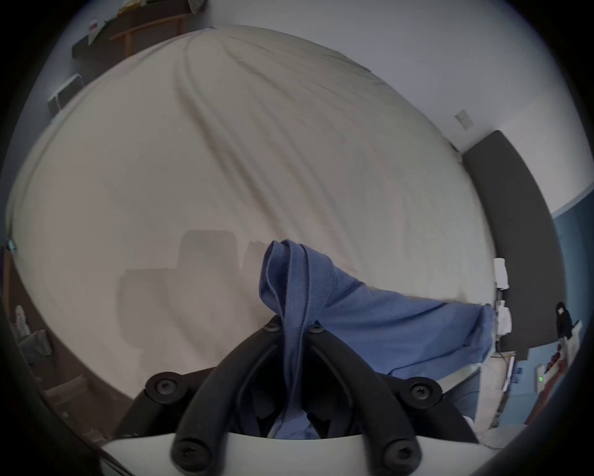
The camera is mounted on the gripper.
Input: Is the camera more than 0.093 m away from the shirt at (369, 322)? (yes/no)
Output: yes
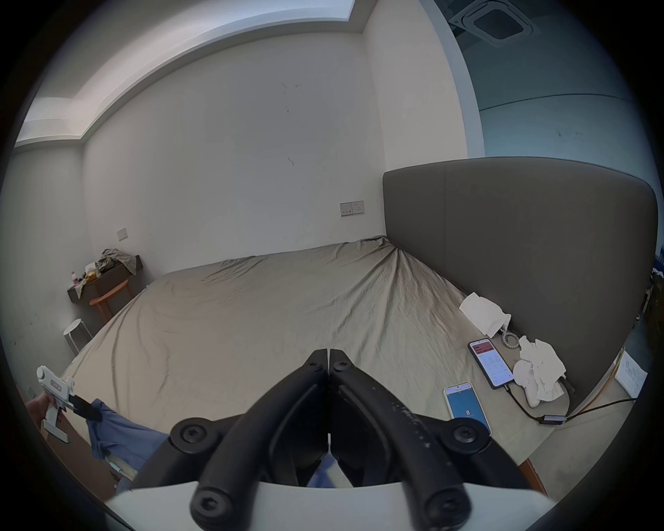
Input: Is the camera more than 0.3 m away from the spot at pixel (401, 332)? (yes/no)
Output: yes
